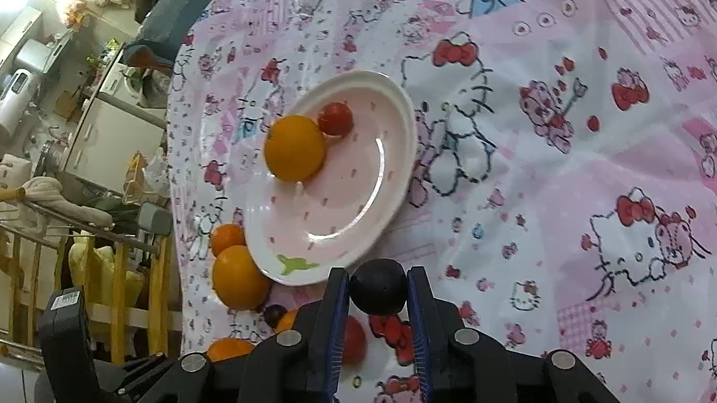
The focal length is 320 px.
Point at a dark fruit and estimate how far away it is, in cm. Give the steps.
Pixel: (378, 285)
Edge pixels: (378, 258), (378, 316)
Size in the image = 316 - 258 = 58 px
Physical size: about 2.2 cm
Depth = focal length * physical size / size in the image = 320 * 2.2 / 58 = 12.1 cm
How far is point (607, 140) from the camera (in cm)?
16.3
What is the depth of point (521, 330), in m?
0.147
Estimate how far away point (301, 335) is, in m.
0.079
